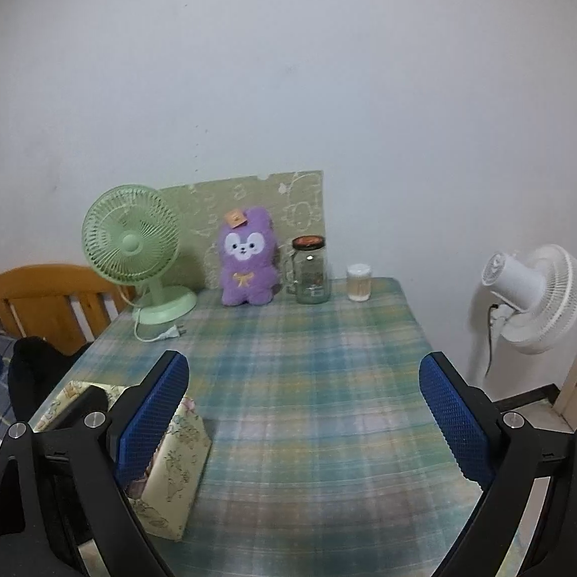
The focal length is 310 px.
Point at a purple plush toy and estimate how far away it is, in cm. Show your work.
Location: (248, 276)
Edge pixels: (245, 212), (251, 303)
Apparent span = √((251 - 245)² + (303 - 212)²) = 91 px
Physical span ≈ 21.4 cm
Distance from the camera = focal length · physical span / apparent span = 310 · 21.4 / 91 = 72.9 cm
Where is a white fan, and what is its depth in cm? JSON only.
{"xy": [541, 292], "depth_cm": 57.8}
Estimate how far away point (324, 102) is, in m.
0.633
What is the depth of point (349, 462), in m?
0.315
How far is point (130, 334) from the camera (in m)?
0.612
